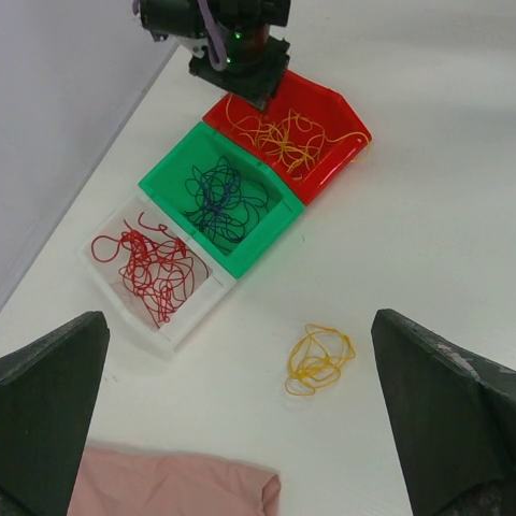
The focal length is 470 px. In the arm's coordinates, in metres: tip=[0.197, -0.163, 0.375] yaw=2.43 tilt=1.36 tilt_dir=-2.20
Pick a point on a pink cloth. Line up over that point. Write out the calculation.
Pink cloth: pixel (128, 484)
Where the gripper would land: (385, 430)
Gap right in the picture: about -0.273 m
Gap up in the picture: about -0.044 m
Picture right, in the arm's axes = (cos(yaw), sin(yaw)) = (cos(2.43), sin(2.43)) = (-0.757, 0.653)
Picture up, in the arm's axes = (-sin(yaw), cos(yaw)) = (-0.653, -0.757)
Move = gap right * picture right + gap up * picture up = -0.273 * (-0.757, 0.653) + (-0.044) * (-0.653, -0.757) = (0.235, -0.145) m
New position = tip + move = (0.197, -0.163) + (0.235, -0.145) = (0.432, -0.308) m
Distance to move = sqrt(0.235^2 + (-0.145)^2) = 0.276 m
Lined up before the move (within 0.02 m)? 0.276 >= 0.02, so no
